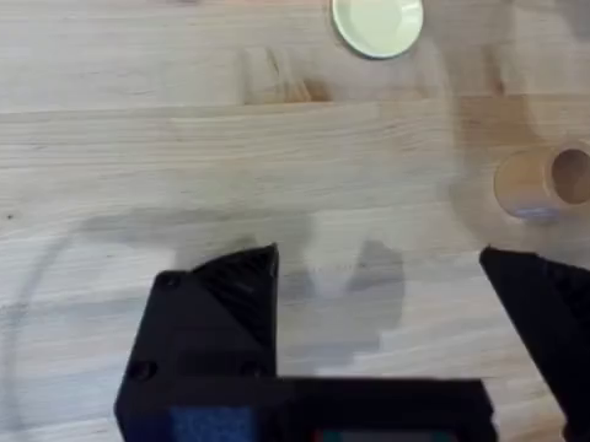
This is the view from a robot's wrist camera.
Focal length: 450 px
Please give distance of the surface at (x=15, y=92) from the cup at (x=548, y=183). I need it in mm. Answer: around 406 mm
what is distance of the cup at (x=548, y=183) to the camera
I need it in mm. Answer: around 352 mm
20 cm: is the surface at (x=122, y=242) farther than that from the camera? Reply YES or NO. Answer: YES
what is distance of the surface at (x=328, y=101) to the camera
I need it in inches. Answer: around 14.7 in
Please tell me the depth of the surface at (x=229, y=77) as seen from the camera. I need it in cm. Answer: around 35.6 cm
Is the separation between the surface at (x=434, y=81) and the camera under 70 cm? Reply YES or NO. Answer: YES
